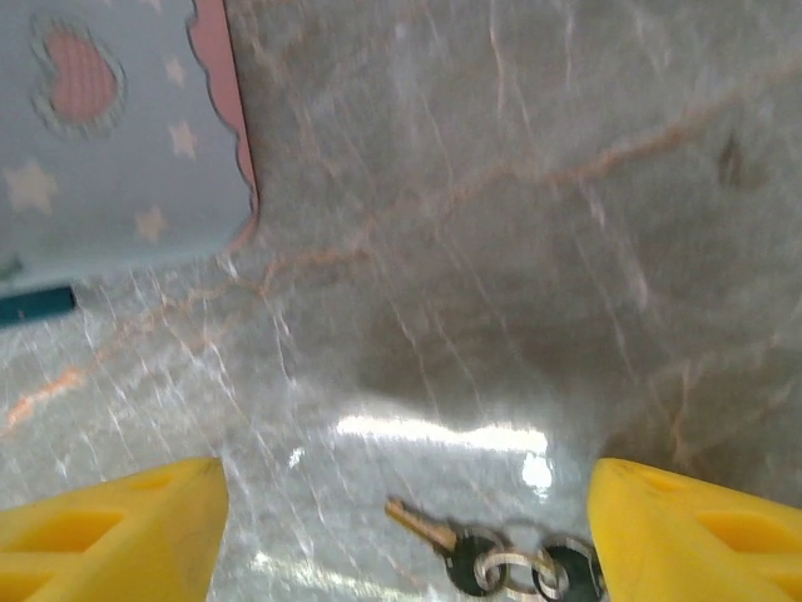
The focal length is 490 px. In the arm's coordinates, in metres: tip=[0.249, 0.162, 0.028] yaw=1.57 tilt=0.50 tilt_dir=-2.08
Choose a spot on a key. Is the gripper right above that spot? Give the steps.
Key: at (460, 546)
Going straight down, the gripper lands at: (436, 446)
Gap right in the image: about 0.006 m
Gap up in the image: about -0.023 m
Image right, in the arm's axes = (cos(yaw), sin(yaw)) = (cos(1.57), sin(1.57)) = (0.001, 1.000)
Image up, in the arm's axes = (-sin(yaw), cos(yaw)) = (-1.000, 0.001)
Move = gap right * image right + gap up * image up = 0.006 * (0.001, 1.000) + (-0.023) * (-1.000, 0.001) = (0.023, 0.006) m
Target = tip + move = (0.249, 0.162) + (0.023, 0.006) = (0.272, 0.168) m
Length of the move = sqrt(0.023^2 + 0.006^2) = 0.024 m
Lined up (within 0.02 m)? 0.024 >= 0.02, so no
